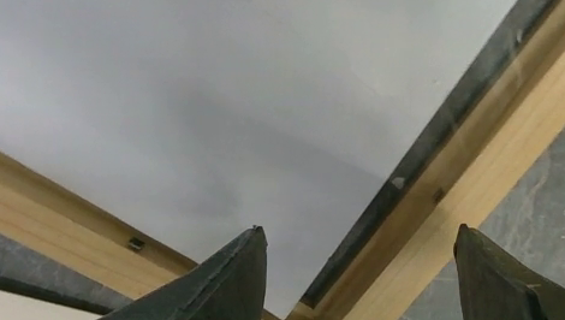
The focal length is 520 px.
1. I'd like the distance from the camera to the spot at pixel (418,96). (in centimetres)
15.3
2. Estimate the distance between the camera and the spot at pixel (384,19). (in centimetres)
14.6
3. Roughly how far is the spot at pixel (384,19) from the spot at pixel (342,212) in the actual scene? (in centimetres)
6.1
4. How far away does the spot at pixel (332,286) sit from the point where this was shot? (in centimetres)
17.5
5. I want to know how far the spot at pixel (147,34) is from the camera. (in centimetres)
15.4
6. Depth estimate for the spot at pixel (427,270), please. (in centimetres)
15.8
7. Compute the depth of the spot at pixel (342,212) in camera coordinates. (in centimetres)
16.7
